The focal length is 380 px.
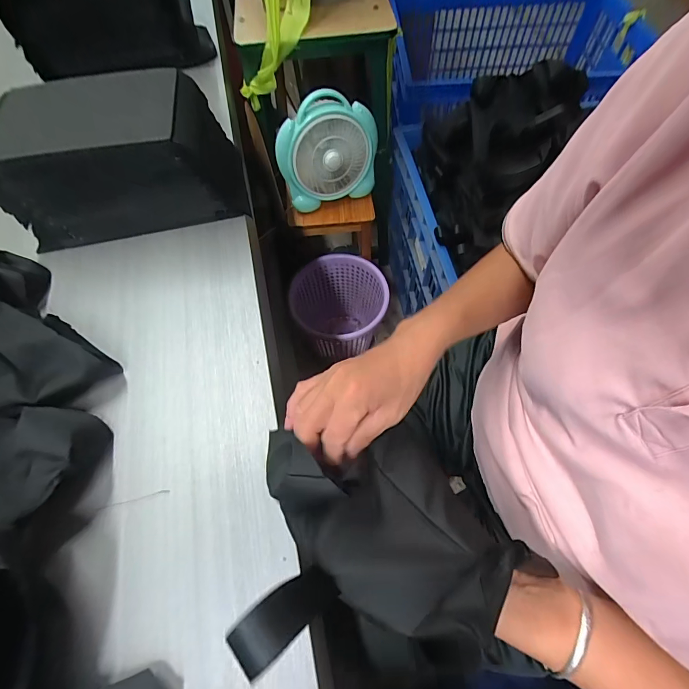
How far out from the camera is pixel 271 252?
1067mm

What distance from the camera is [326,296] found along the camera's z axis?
117.8cm

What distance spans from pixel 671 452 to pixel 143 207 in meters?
0.609

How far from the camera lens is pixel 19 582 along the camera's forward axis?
0.902 feet

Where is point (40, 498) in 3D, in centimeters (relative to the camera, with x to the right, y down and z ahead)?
(-26.4, 13.3, 33.2)

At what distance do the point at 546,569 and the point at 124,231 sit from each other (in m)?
0.631

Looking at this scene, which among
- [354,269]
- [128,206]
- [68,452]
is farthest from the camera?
[354,269]

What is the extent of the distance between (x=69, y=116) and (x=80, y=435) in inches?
16.83

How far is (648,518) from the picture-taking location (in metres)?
0.234

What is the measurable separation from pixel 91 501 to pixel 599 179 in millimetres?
507

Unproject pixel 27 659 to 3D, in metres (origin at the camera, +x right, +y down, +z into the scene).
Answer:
(-0.224, 0.223, 0.271)

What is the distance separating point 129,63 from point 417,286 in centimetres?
80.9

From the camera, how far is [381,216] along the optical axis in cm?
129.5

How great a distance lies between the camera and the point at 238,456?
40.5cm

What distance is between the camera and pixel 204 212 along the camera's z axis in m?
0.550

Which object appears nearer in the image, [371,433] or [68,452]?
[371,433]

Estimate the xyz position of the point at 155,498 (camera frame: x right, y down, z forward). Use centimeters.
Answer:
(-19.1, 15.6, 38.8)

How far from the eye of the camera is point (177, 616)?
34.3 centimetres

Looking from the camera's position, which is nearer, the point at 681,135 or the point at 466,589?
the point at 681,135

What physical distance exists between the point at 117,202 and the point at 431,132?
2.277 feet

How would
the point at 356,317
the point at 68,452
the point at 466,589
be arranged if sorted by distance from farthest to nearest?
1. the point at 356,317
2. the point at 68,452
3. the point at 466,589

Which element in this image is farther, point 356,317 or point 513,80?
point 356,317

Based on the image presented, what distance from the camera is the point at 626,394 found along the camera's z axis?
0.234 metres
